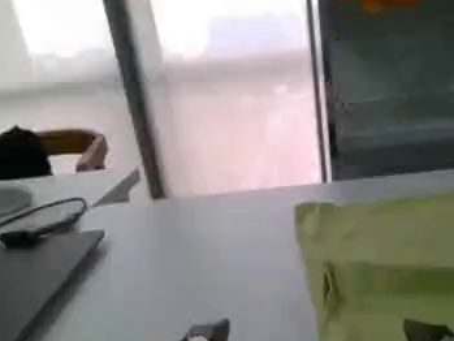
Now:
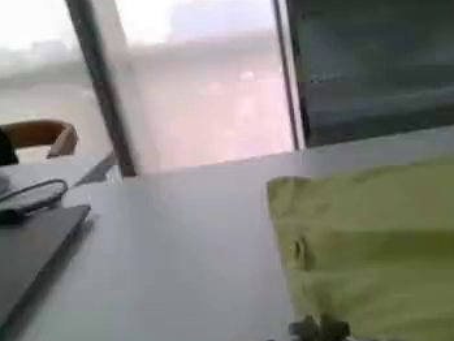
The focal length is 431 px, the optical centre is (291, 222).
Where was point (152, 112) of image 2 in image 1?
[183, 126]
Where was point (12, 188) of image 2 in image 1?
[33, 203]
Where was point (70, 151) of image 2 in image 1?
[100, 161]
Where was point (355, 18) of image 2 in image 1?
[391, 43]
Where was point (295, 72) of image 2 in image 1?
[326, 97]
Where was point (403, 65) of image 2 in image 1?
[438, 92]
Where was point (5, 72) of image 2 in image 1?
[45, 80]
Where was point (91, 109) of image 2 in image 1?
[124, 120]
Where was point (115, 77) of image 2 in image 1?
[148, 90]
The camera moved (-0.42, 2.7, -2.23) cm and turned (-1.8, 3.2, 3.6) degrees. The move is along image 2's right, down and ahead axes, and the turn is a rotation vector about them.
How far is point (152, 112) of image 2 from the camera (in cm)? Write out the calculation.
In image 1: (183, 126)
Lens distortion: small
With the camera's turn undone = (183, 126) rotated by (1.8, -3.2, -3.6) degrees = (150, 118)
Disparity in y = 118 - 112 = 6 px, too small to triangulate
Depth ≈ 166.8 cm
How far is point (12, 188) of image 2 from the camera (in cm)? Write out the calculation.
In image 1: (33, 203)
Lens distortion: small
With the camera's turn undone = (33, 203) rotated by (1.8, -3.2, -3.6) degrees = (-2, 206)
Disparity in y = 206 - 188 = 18 px
Pixels from centre = 206 - 222 = -16 px
Depth = (focal length * move down - pixels from centre * move ahead) / disparity = (431 * 2.7 - (-16) * (-2.23)) / 18 = (1163.7 - 35.68) / 18 = 1128.02 / 18 = 62.7 cm
